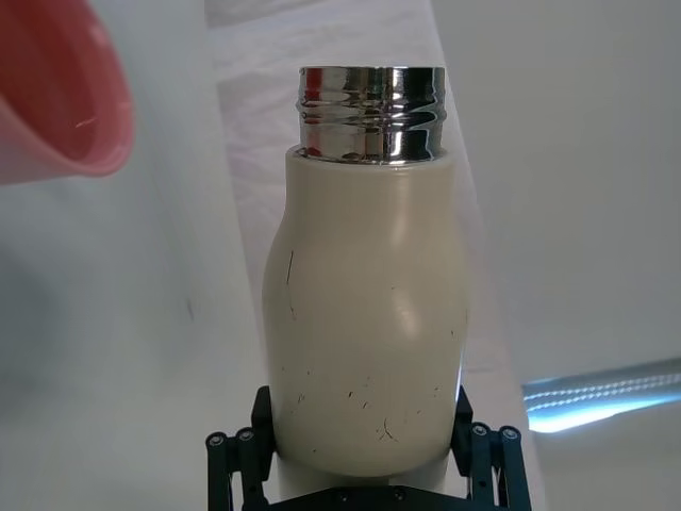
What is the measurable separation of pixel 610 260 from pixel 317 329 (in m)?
0.737

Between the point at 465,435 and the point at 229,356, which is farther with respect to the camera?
the point at 229,356

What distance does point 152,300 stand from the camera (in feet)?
0.959

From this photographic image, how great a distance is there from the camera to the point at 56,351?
0.653 ft

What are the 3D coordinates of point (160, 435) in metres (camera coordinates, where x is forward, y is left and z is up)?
(0.267, 0.118, -0.112)

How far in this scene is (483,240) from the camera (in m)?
0.552

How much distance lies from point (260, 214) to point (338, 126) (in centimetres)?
48.5

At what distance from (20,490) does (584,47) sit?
0.823 metres

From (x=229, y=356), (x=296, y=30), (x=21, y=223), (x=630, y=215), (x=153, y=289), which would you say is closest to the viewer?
(x=21, y=223)

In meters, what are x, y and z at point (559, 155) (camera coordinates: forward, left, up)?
(0.676, -0.349, 0.172)

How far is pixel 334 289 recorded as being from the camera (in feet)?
0.377

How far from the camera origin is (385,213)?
0.109 meters

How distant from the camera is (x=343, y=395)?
12.6cm

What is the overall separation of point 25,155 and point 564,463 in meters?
0.876

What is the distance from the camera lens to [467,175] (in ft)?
1.857

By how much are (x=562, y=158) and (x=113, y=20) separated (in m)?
0.641

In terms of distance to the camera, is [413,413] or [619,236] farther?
[619,236]

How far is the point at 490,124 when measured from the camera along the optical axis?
0.670 meters

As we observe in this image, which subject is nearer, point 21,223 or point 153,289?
point 21,223

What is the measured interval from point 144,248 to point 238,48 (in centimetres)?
42.9

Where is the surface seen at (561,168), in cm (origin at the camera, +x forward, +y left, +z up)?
(67.9, -35.4, 15.3)

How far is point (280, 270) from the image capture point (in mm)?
125

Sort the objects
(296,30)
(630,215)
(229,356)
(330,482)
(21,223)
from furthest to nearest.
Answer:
(630,215), (296,30), (229,356), (21,223), (330,482)
